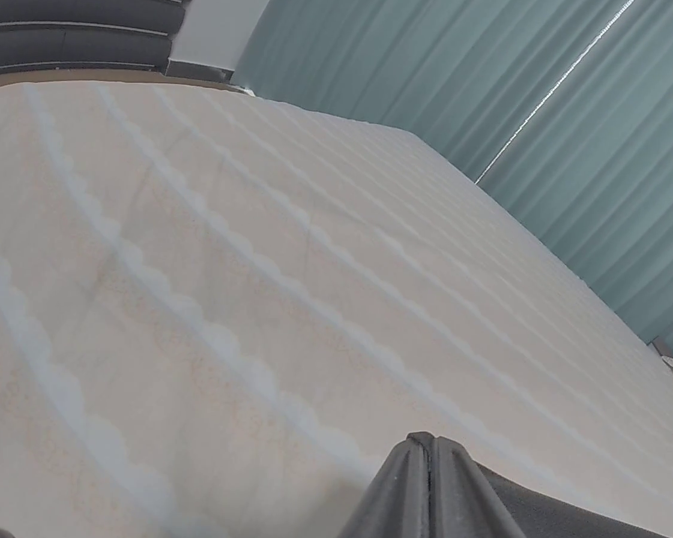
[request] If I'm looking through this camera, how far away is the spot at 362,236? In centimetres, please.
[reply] That's 33.7cm.
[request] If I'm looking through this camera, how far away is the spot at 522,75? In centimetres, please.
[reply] That's 113.4cm.
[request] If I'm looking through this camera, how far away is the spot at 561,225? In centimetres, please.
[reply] That's 121.3cm.
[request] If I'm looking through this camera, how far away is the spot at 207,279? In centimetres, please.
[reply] That's 20.4cm.
